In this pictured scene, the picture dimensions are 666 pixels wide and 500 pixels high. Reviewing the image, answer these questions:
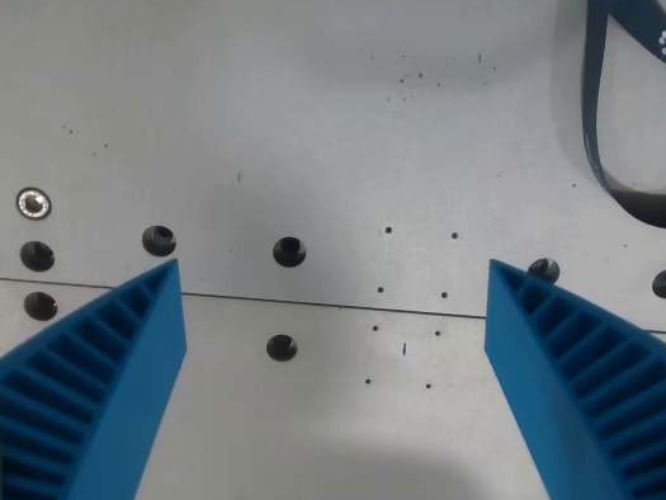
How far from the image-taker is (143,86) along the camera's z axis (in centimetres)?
38.5

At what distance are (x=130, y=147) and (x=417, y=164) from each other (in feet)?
0.49

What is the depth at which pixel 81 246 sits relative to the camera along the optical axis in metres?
0.42

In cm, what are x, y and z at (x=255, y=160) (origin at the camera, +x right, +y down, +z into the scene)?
(-4.0, -4.7, 40.0)

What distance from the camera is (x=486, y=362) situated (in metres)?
0.45

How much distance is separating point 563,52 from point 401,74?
0.08 metres

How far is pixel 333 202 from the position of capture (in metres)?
0.41

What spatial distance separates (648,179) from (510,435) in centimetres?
17.5

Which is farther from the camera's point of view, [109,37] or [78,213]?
[78,213]

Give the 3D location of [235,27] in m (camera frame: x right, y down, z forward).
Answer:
(-0.047, -0.107, 0.373)

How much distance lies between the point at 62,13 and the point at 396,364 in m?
0.26

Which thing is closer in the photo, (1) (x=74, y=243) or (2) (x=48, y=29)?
(2) (x=48, y=29)

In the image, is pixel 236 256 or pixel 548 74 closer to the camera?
pixel 548 74

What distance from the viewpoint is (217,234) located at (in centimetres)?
41.8

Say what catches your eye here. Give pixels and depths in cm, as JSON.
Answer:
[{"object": "bare grey metal table plate", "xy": [311, 109], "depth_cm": 38.9}, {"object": "dark blue strap", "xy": [639, 94], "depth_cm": 38.8}]

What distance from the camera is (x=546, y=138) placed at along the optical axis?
39.6 centimetres

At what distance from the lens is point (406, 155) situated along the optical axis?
0.40 meters

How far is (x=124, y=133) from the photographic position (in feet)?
1.29
